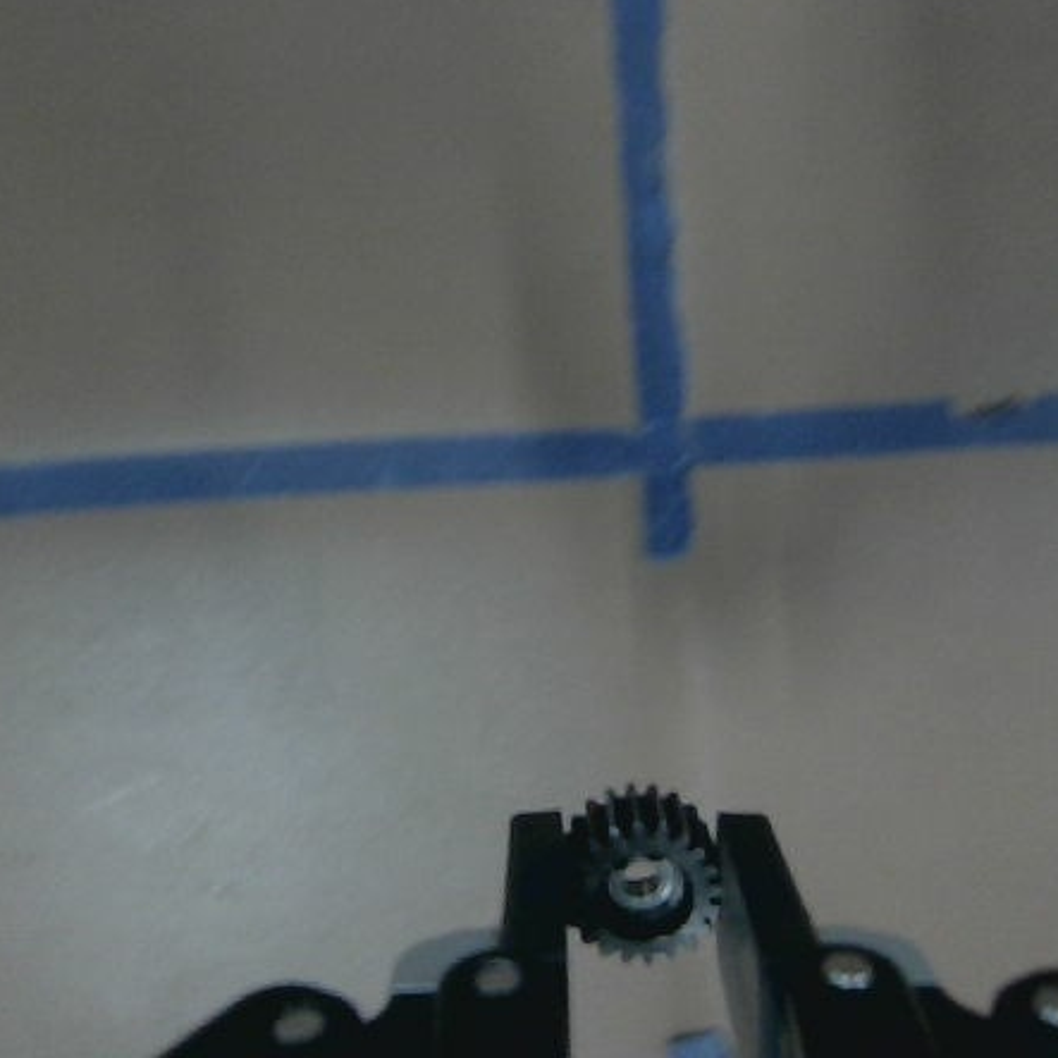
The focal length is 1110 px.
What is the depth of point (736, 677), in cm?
21.6
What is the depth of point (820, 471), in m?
0.211
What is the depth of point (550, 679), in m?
0.215
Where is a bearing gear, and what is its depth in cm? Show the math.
Location: (643, 853)
Edge pixels: (641, 791), (650, 957)
Span in the image = √((650 − 641)² + (957 − 791)²) = 166 px
True span ≈ 2.2 cm
Depth = focal length × true span ÷ span in the image = 1110 × 2.2 ÷ 166 = 14.7 cm
